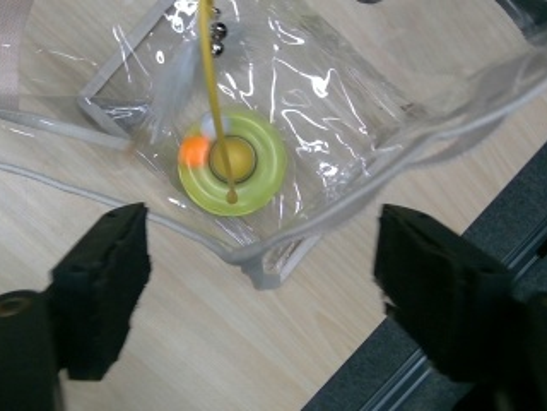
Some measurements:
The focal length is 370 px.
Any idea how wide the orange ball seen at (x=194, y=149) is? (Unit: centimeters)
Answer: 2.2 cm.
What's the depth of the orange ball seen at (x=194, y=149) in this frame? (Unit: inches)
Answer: 11.7 in.
